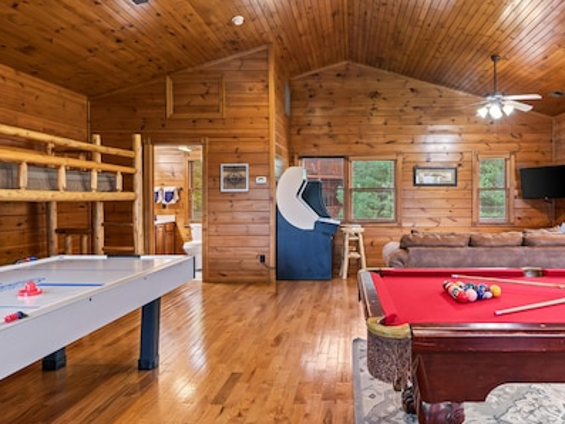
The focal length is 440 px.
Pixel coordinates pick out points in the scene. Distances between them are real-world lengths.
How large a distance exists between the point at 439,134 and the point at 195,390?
19.6 ft

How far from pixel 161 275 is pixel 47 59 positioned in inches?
145

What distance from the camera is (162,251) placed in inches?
328

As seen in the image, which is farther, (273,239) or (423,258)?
(273,239)

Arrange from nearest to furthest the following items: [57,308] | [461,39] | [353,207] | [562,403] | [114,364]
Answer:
[57,308], [562,403], [114,364], [461,39], [353,207]

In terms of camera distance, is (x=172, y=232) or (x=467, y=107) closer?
(x=467, y=107)

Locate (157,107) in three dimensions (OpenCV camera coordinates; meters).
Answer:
(-1.70, -1.46, 6.50)

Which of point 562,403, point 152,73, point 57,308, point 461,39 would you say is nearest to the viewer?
point 57,308

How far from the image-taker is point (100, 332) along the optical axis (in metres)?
4.17

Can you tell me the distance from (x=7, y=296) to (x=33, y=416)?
0.89 m

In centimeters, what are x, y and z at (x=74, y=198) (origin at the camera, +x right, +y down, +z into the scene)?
(-172, -12, 404)

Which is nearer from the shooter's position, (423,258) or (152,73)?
(423,258)

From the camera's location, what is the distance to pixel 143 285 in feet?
8.54

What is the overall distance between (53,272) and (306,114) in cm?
542

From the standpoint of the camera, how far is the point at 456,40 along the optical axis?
5203 millimetres

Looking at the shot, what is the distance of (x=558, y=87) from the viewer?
5.62 meters

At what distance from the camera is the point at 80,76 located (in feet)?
19.4

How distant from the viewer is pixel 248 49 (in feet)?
20.3

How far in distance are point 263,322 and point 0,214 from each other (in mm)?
3150

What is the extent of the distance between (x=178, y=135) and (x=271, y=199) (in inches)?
61.8

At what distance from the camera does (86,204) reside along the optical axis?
637 cm

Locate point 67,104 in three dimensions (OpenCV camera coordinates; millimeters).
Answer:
(-2781, -1420, 6320)

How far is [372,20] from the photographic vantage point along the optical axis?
18.2ft
